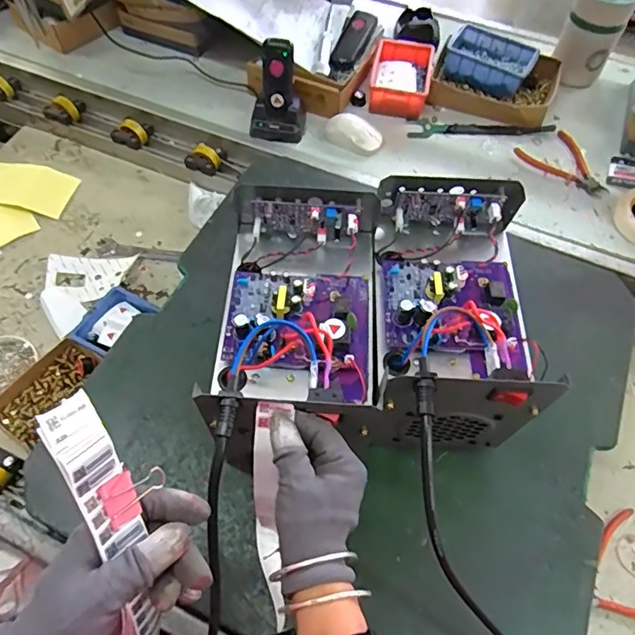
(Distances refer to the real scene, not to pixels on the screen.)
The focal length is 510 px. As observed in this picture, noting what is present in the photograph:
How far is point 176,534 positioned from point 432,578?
0.308 meters

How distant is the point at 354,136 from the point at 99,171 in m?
0.455

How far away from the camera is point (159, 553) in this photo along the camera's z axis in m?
0.313

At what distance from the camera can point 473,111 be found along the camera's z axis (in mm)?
884

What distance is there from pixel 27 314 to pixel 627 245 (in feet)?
2.913

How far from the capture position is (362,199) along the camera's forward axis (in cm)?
51.3

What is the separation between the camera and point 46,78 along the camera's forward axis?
2.948 feet

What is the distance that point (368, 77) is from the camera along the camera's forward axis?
885mm

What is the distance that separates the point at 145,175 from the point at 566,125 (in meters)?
0.745

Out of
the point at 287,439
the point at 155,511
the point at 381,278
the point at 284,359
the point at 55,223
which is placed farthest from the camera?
the point at 55,223

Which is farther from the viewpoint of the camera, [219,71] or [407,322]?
[219,71]

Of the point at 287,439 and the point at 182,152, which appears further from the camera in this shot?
the point at 182,152

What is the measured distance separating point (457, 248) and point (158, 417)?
395 millimetres

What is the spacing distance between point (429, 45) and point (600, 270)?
49.1 centimetres

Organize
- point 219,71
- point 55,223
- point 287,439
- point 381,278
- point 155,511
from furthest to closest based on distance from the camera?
point 219,71
point 55,223
point 381,278
point 287,439
point 155,511

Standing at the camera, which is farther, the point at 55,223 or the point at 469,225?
the point at 55,223

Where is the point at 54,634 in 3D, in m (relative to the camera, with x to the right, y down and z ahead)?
(-0.144, 0.174, 0.279)

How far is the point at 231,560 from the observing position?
0.512 meters

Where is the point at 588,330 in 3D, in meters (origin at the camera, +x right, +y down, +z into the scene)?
(0.348, 0.017, 0.653)

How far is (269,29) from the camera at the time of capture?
2.793 feet

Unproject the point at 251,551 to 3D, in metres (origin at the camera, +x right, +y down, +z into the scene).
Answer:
(-0.067, 0.237, 0.514)

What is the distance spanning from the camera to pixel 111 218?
2.790 ft

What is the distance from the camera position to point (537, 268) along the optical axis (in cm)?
70.6
